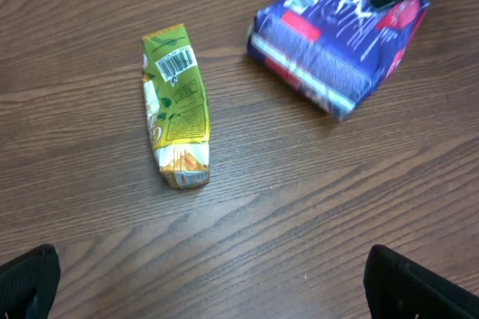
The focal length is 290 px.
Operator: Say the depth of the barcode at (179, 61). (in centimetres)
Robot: 24.0 cm or so.
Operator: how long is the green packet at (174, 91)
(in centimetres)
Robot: Around 13.4 cm long.
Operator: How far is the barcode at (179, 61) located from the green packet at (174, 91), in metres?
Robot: Roughly 0.025 m.
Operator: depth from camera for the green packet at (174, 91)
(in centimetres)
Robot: The camera is 23.9 cm from the green packet at (174, 91).
